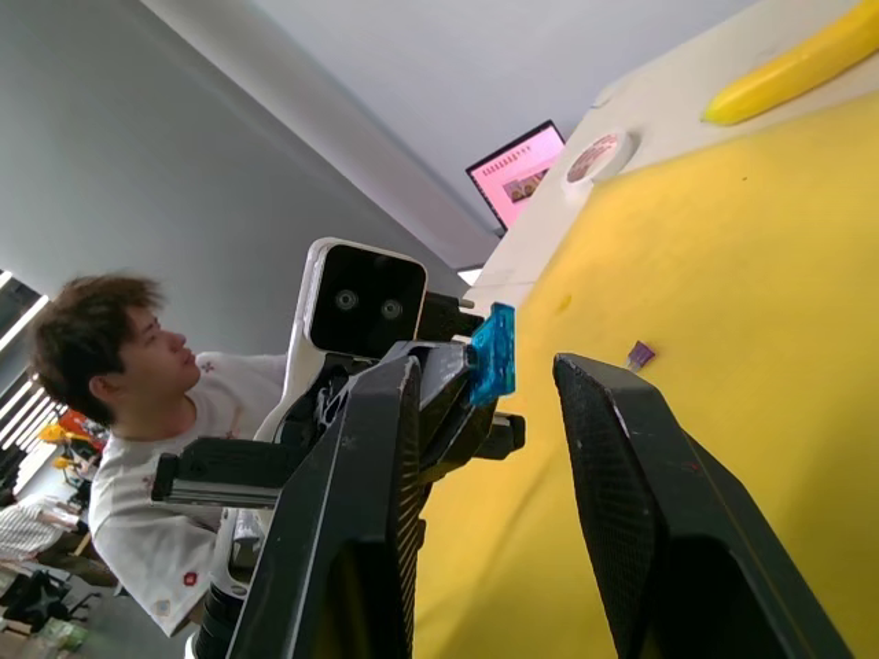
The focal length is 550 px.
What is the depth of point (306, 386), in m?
0.21
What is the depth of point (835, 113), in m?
0.37
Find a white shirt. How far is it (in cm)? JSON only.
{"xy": [157, 545], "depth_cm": 79.4}
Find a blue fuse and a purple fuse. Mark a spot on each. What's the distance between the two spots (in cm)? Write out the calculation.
Blue fuse: at (492, 376), depth ≈ 10.0 cm
Purple fuse: at (639, 356), depth ≈ 35.9 cm
Gap across the image ≈ 12.2 cm
Depth gap = 35.9 - 10.0 = 25.9 cm
Distance = √(gap across the image² + depth gap²) = √(12.2² + 25.9²) = 28.6 cm
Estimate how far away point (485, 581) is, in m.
0.34
